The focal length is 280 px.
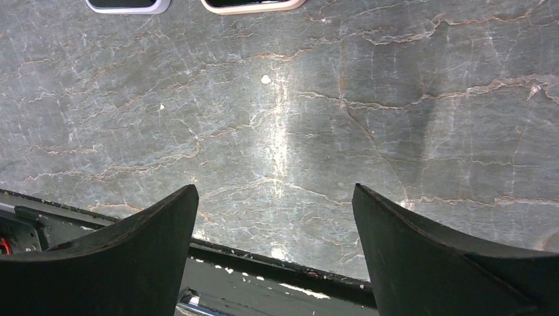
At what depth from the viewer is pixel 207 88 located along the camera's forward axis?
222mm

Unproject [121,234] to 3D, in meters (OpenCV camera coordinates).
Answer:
(-0.047, 0.023, 0.085)

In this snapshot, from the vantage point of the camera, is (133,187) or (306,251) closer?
(306,251)

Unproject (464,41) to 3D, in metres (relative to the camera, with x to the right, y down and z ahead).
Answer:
(0.105, -0.066, 0.158)

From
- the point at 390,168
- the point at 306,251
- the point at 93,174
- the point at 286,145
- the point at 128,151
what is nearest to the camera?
the point at 390,168

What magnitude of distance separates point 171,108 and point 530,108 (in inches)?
9.68

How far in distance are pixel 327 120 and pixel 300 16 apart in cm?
7.0

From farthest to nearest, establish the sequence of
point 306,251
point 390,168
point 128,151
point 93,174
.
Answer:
point 93,174, point 128,151, point 306,251, point 390,168

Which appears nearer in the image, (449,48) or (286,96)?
(449,48)

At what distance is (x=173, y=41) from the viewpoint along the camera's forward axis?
220 mm

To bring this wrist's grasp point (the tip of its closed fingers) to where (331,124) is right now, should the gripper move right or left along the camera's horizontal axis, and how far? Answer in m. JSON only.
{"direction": "right", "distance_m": 0.039}

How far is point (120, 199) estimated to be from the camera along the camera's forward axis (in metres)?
0.293

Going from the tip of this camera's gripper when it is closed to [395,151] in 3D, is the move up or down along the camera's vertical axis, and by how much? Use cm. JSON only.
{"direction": "up", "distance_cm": 2.3}

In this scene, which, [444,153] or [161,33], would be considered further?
[161,33]

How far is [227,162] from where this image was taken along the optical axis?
9.28 inches

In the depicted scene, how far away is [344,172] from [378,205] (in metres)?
0.092

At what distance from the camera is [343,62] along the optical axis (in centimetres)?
18.3

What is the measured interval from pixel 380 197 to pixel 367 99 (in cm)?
8.5

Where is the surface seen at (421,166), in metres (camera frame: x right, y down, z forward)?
(0.094, 0.005, 0.185)

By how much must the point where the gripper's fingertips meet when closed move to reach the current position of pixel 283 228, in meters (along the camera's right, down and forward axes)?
(0.007, 0.041, 0.086)

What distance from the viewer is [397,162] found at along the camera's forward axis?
0.190 meters

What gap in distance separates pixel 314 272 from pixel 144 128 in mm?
195

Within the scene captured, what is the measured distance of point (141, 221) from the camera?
9.6cm

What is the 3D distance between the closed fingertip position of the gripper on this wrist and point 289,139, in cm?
7.0

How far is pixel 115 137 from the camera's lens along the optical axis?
27.0 centimetres

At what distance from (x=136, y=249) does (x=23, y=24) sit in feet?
1.026

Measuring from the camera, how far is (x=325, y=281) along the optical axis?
23.8cm
